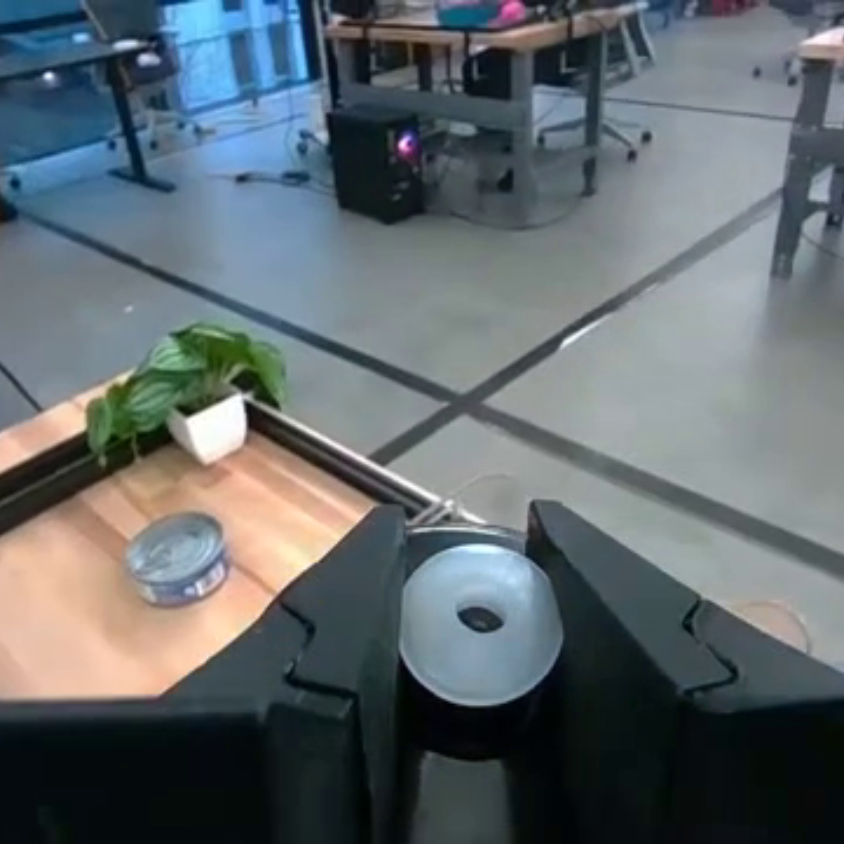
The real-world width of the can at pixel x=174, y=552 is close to 8.1cm.
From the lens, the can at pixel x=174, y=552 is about 65.2cm away.
